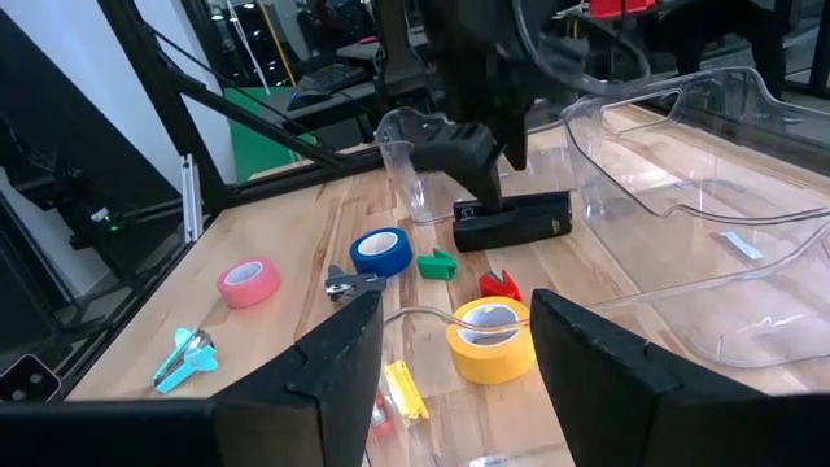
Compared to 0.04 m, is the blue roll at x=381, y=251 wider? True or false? true
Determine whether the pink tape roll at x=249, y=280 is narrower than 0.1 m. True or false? true
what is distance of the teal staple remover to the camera approx. 0.356 m
